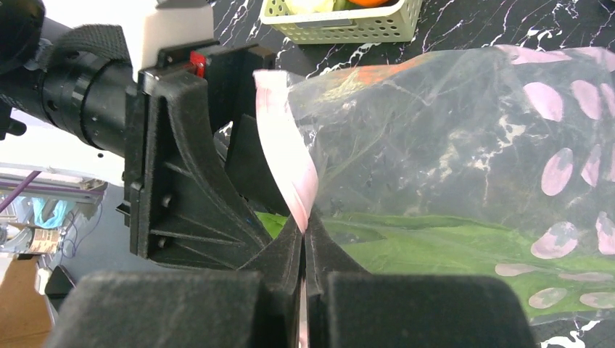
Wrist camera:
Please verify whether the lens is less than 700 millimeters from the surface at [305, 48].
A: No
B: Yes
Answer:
B
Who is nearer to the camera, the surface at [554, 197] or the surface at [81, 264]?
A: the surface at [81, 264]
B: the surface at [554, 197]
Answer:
B
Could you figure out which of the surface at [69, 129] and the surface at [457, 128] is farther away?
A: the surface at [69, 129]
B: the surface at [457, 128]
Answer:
B
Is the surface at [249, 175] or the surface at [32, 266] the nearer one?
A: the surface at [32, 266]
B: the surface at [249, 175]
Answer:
B
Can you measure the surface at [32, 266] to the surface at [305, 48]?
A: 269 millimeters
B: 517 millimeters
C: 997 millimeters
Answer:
C
